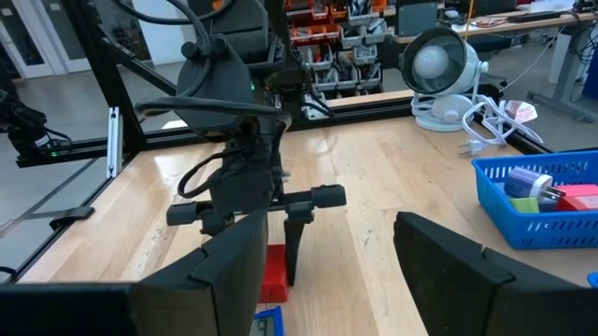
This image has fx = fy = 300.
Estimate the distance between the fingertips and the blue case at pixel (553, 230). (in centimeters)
30.4 cm
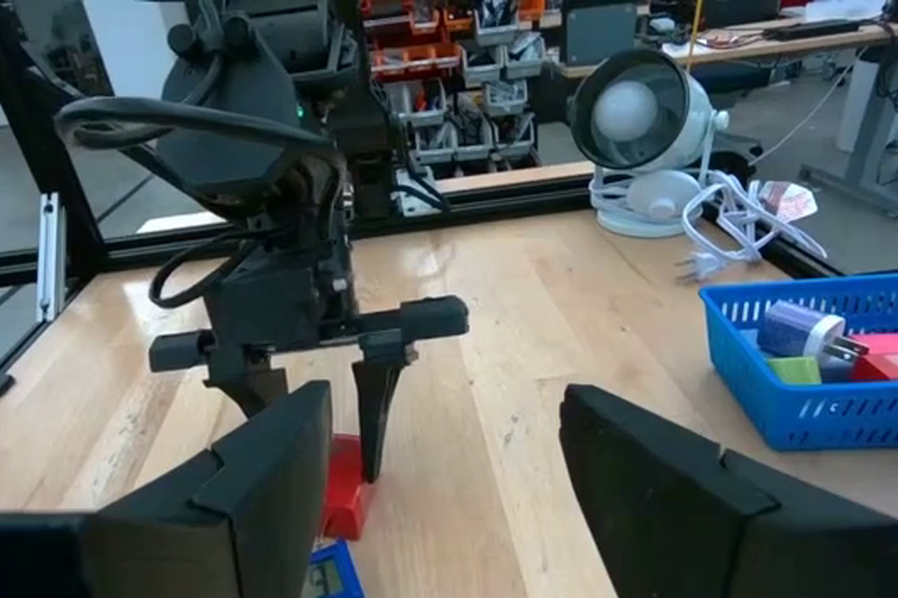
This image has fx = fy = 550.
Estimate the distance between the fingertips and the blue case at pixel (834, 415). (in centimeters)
29.9 cm
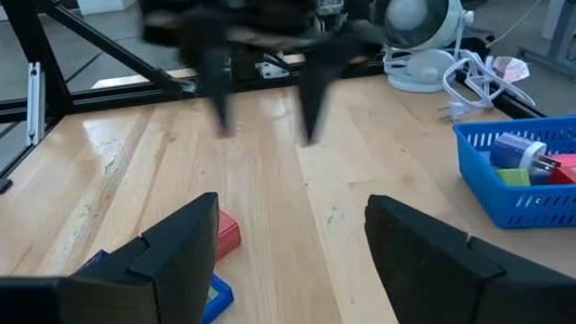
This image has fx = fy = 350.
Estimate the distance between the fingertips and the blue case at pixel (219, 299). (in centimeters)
20.7 cm
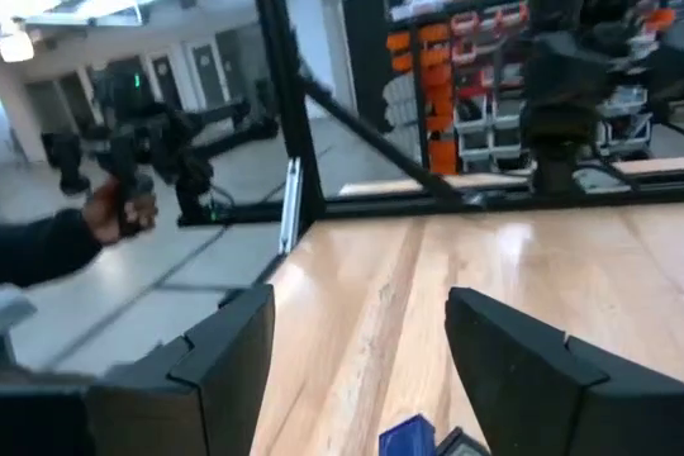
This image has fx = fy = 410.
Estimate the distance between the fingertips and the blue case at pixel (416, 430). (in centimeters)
18.5 cm
